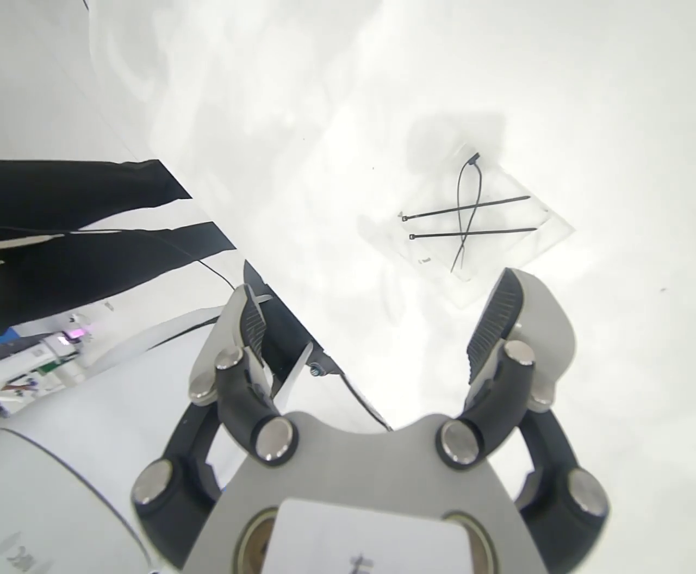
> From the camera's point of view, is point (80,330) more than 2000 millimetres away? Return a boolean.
True
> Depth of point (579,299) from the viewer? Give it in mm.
Roughly 192 millimetres.
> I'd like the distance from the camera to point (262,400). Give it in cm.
Roughly 7.2 centimetres.
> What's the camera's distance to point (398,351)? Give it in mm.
Roughly 289 millimetres.
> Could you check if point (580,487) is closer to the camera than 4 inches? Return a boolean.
True
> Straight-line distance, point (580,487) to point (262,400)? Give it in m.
Roughly 0.085 metres.
